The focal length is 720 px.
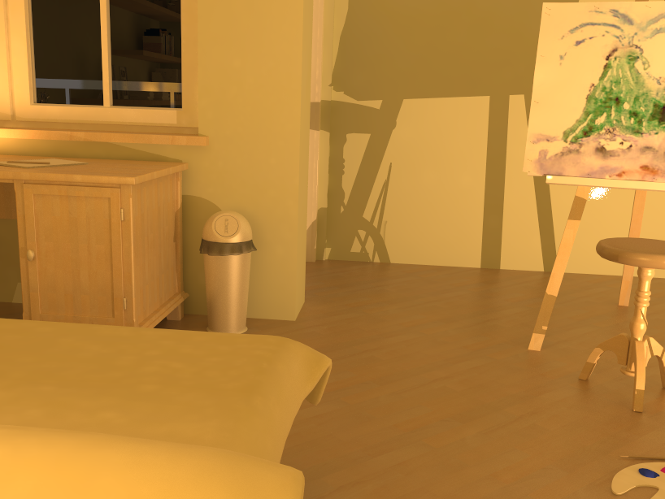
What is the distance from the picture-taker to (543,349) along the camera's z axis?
311cm

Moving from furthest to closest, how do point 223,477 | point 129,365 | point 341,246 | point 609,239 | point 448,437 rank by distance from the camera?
point 341,246 > point 609,239 > point 448,437 > point 129,365 > point 223,477

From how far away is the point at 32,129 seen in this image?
330 centimetres

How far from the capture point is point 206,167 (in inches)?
129

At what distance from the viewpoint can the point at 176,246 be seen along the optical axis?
3266 millimetres

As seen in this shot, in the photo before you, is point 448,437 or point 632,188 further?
point 632,188

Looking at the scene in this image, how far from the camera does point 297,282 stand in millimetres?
3377

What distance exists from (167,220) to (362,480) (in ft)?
5.29

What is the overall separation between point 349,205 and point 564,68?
1.90 meters

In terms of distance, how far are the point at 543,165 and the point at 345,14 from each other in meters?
1.94

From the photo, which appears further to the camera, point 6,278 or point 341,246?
point 341,246

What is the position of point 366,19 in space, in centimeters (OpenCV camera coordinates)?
(20, -140, 443)

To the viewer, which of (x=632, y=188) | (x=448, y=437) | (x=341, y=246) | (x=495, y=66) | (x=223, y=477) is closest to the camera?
(x=223, y=477)

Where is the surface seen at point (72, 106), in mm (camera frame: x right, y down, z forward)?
(-1229, -678, 3414)

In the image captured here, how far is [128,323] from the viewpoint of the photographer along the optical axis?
2727mm

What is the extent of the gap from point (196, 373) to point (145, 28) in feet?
7.46

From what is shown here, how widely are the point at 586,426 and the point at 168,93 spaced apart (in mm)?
2305

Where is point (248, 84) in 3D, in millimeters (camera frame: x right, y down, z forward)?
(-370, -723, 3189)

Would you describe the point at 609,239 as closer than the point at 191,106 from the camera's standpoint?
Yes

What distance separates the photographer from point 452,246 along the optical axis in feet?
15.3

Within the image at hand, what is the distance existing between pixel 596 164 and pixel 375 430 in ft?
4.87

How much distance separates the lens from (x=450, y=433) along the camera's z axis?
89.1 inches

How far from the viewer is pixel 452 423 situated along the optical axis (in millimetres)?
2340
